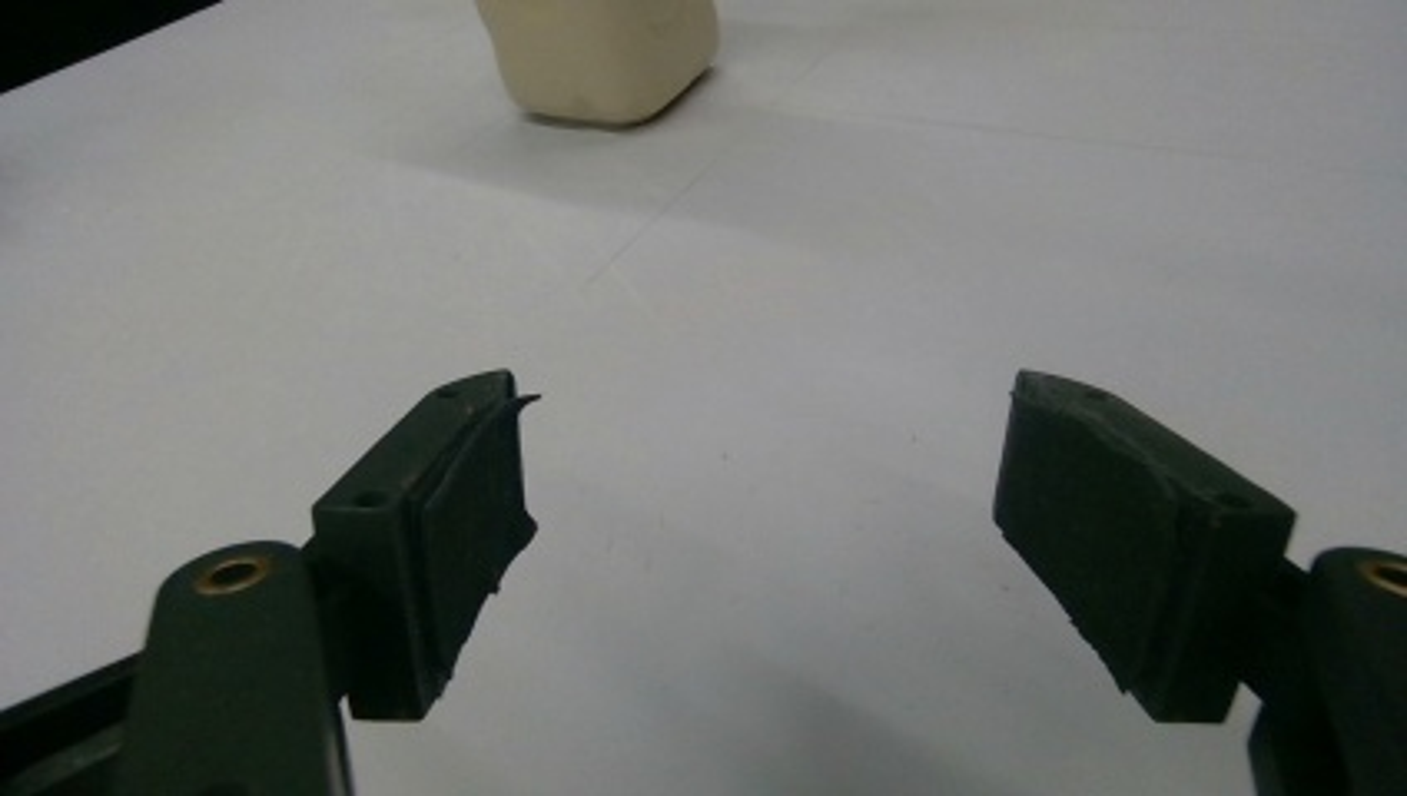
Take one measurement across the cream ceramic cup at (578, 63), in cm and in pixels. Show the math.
Physical span ≈ 8.8 cm
Edges: (499, 63), (708, 63)
Span in the image = 708 - 499 = 209 px
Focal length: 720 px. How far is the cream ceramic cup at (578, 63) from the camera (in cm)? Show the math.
Distance = focal length * physical span / span in the image = 720 * 8.8 / 209 = 30.3 cm
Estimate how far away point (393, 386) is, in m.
0.213
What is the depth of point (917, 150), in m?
0.263
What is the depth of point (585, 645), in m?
0.148
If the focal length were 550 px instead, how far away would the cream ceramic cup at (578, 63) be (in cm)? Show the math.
Distance = focal length * physical span / span in the image = 550 * 8.8 / 209 = 23.2 cm
